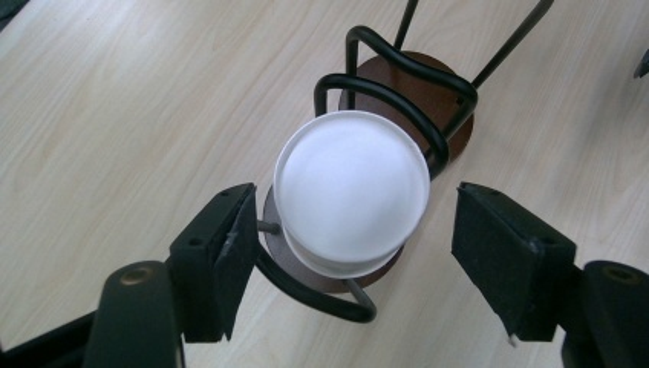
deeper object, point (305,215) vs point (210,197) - point (210,197)
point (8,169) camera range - 267 millimeters
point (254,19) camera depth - 296 millimeters
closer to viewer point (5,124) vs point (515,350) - point (515,350)
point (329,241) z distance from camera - 111 millimeters
